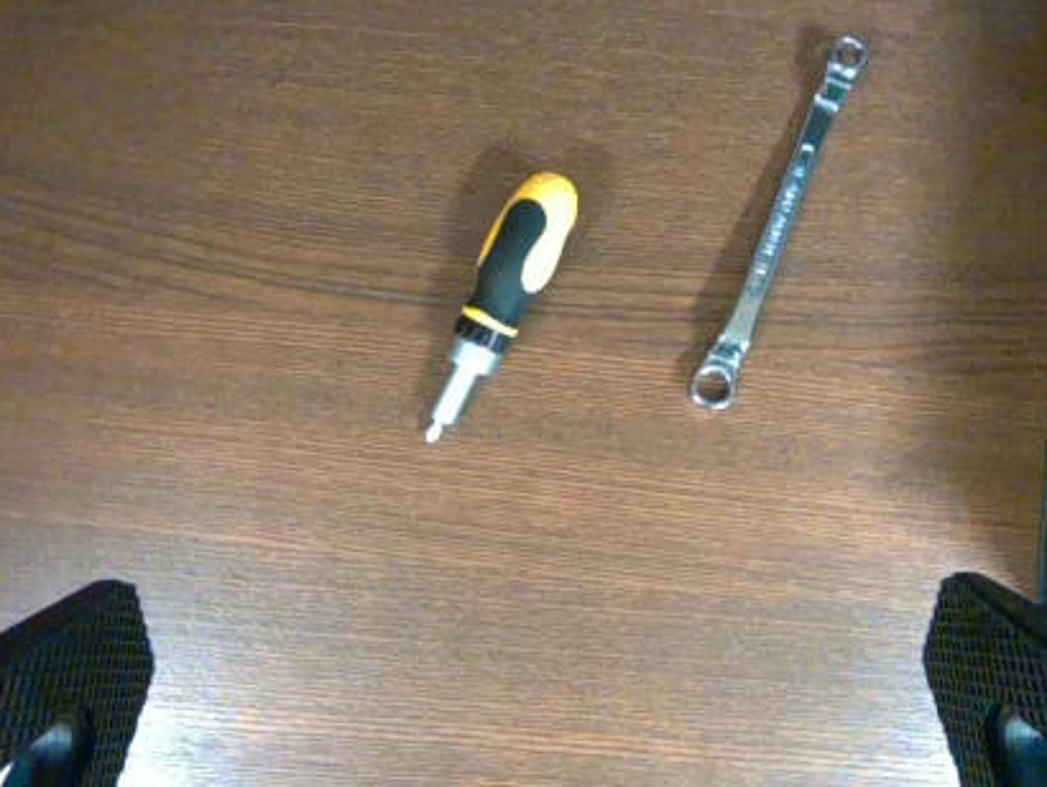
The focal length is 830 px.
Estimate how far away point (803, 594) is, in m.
0.343
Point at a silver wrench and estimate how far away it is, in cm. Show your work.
Position in the image: (713, 382)
Edges: (705, 407), (859, 42)
Span in pixels = sqrt((859 - 705)^2 + (407 - 42)^2) = 396 px
True span ≈ 16.8 cm
Distance = focal length * true span / span in pixels = 830 * 16.8 / 396 = 35.2 cm
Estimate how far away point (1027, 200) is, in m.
0.352
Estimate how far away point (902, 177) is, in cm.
35.4
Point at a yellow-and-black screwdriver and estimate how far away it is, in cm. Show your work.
Position in the image: (532, 226)
Edges: (426, 441), (560, 174)
Span in pixels = sqrt((560 - 426)^2 + (441 - 174)^2) = 299 px
True span ≈ 12.2 cm
Distance = focal length * true span / span in pixels = 830 * 12.2 / 299 = 33.9 cm
